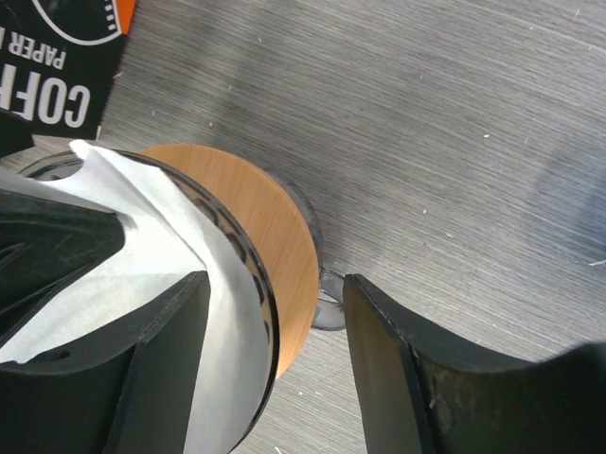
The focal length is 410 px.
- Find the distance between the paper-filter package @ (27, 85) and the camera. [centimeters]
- 22 centimeters
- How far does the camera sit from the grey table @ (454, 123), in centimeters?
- 26 centimeters
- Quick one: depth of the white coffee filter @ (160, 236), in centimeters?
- 13 centimeters
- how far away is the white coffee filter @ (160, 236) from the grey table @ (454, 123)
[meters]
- 0.20 meters
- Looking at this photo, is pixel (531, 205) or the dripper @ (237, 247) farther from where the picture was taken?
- Pixel (531, 205)
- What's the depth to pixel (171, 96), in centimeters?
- 28 centimeters
